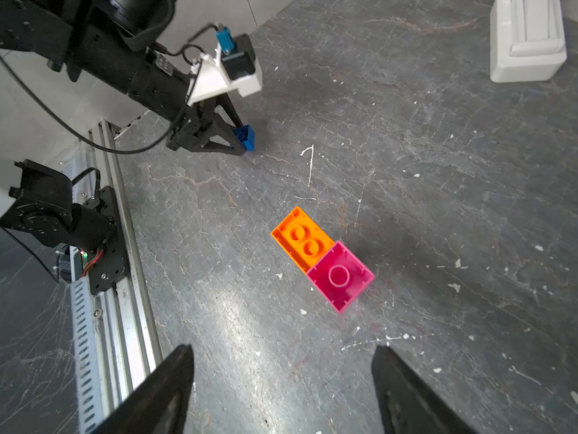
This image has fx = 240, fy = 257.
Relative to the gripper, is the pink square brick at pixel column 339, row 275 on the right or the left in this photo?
right
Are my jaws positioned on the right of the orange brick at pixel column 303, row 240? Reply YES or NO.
NO
